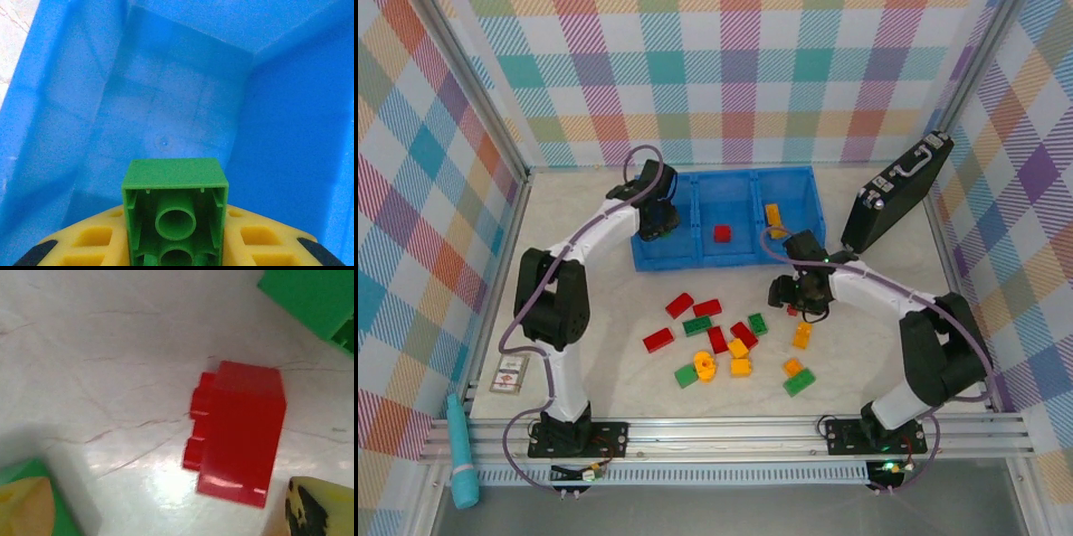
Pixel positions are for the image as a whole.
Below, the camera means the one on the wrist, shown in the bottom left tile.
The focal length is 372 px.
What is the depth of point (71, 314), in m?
0.133
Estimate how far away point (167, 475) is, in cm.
14.0
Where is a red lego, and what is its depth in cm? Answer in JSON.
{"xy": [236, 433], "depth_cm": 9.8}
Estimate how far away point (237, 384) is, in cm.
10.3
